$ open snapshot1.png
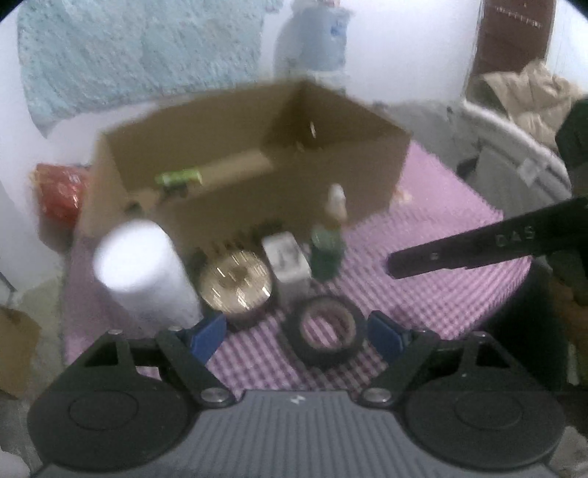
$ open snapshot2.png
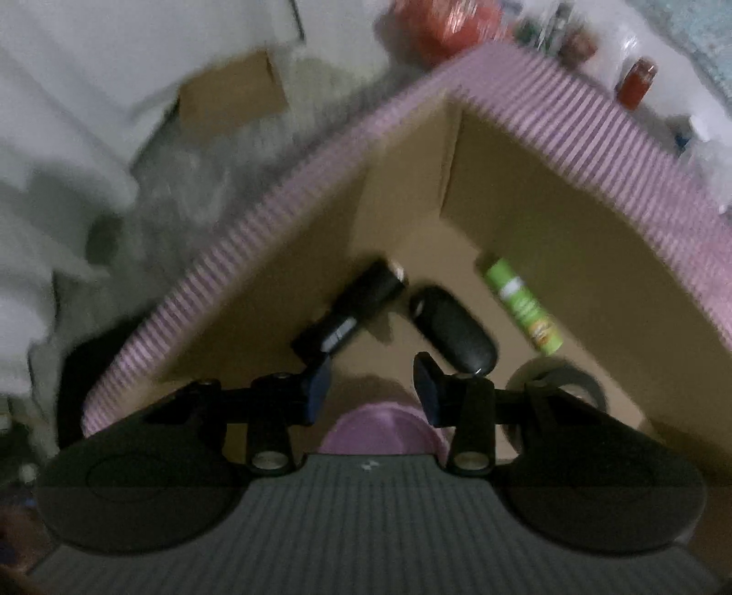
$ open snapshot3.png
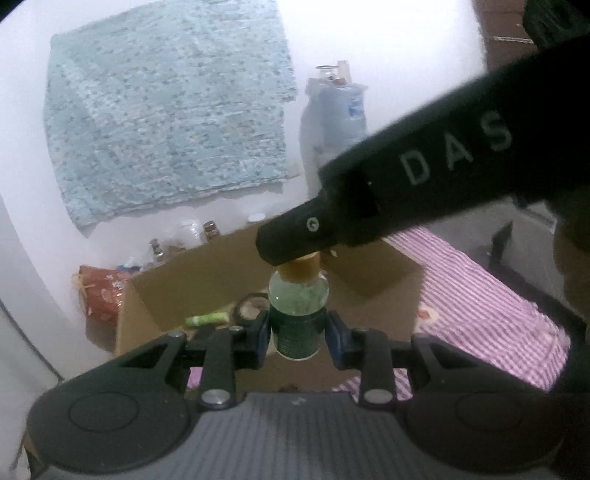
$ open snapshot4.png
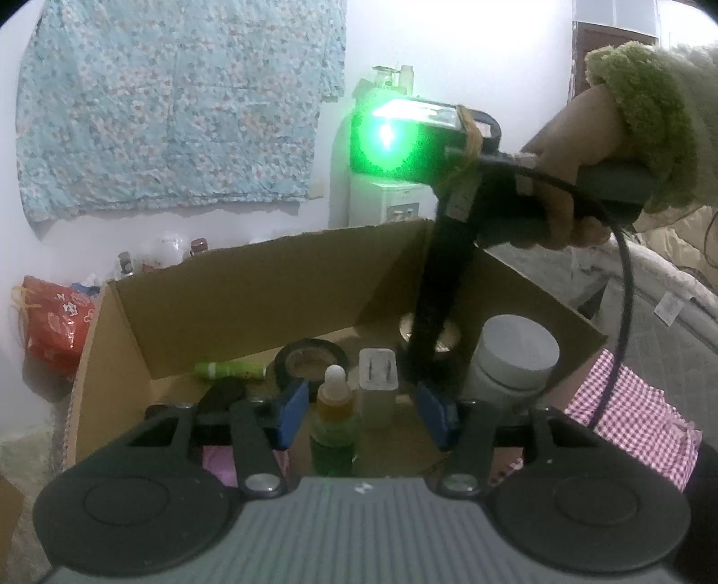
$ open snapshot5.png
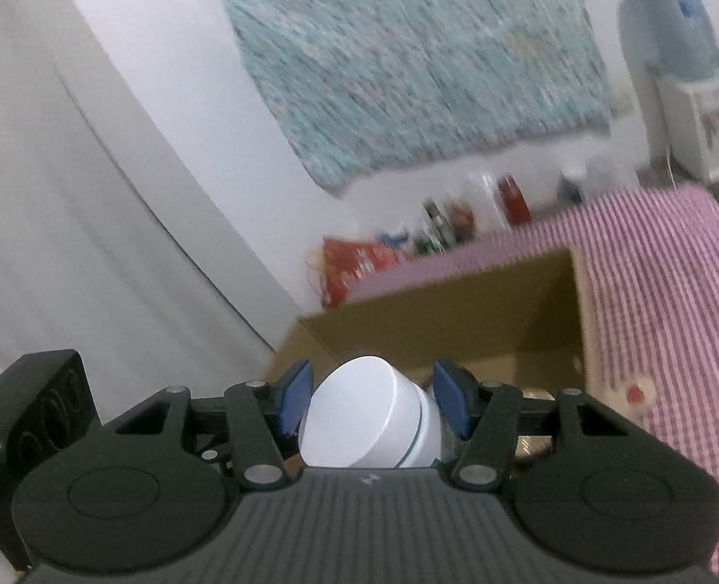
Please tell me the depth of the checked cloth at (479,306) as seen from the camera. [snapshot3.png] 32 cm
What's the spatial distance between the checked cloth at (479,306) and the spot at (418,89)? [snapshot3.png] 203 cm
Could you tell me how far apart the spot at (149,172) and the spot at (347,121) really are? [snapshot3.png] 109 cm
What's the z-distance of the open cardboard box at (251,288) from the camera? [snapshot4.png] 29 cm
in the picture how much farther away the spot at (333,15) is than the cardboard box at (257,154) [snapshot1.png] 64 cm
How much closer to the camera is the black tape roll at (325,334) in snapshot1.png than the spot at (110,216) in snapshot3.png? 98 cm
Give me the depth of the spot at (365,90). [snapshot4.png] 134 cm
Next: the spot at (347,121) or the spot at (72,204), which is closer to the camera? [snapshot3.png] the spot at (72,204)
